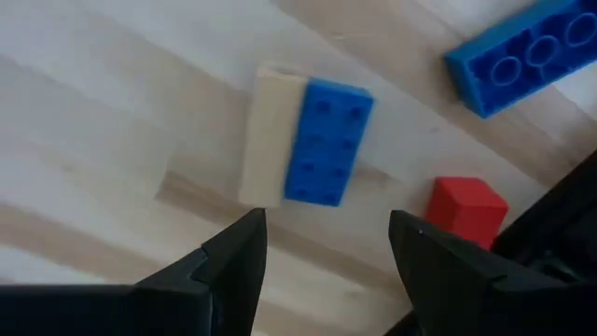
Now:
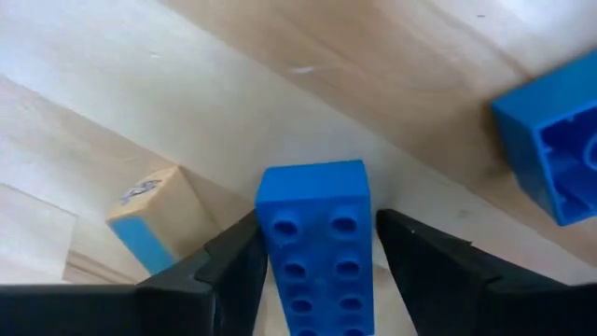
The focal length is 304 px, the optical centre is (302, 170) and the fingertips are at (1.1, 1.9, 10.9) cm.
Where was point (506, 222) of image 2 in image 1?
[460, 135]
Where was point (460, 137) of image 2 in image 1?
[430, 78]
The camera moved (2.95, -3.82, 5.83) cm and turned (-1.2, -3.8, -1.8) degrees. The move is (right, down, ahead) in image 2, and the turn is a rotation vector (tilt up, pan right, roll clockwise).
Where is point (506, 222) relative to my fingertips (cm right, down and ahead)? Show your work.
Same point in image 1: (460, 135)
Lens distortion: small
Corrected for the turn = (460, 135) rotated by (1.2, 3.8, 1.8) degrees = (488, 133)
Shift in y = 133 - 222 = -89 px
Pixels from centre = 133 - 170 = -37 px
Depth = (focal length * move down - pixels from centre * move ahead) / shift = (304 * (-3.82) - (-37) * 5.83) / (-89) = (-1161.28 - (-215.71)) / (-89) = -945.57 / (-89) = 10.6 cm
Right of the camera = (x - centre x) * depth / focal length = (506 - 302) * 10.6 / 304 = 7.1 cm
Down from the camera = (y - centre y) * depth / focal length = (222 - 170) * 10.6 / 304 = 1.8 cm
From the fingertips = (right, down, depth) - fingertips = (7.1, 1.8, 10.6) - (1.1, 1.9, 10.9) = (6.0, -0.1, -0.3) cm
Is that point where the fingertips would close? no
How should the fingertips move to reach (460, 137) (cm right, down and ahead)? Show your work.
Same point in image 1: (430, 78)
Lens distortion: small
Corrected for the turn = (430, 78) rotated by (1.2, 3.8, 1.8) degrees = (458, 73)
Shift in y = 73 - 137 = -64 px
Pixels from centre = 73 - 170 = -97 px
Depth = (focal length * move down - pixels from centre * move ahead) / shift = (304 * (-3.82) - (-97) * 5.83) / (-64) = (-1161.28 - (-565.51)) / (-64) = -595.77 / (-64) = 9.3 cm
Right of the camera = (x - centre x) * depth / focal length = (460 - 302) * 9.3 / 304 = 4.8 cm
Down from the camera = (y - centre y) * depth / focal length = (137 - 170) * 9.3 / 304 = -1.0 cm
From the fingertips = (right, down, depth) - fingertips = (4.8, -1.0, 9.3) - (1.1, 1.9, 10.9) = (3.7, -2.9, -1.6) cm
Is that point where the fingertips would close? no
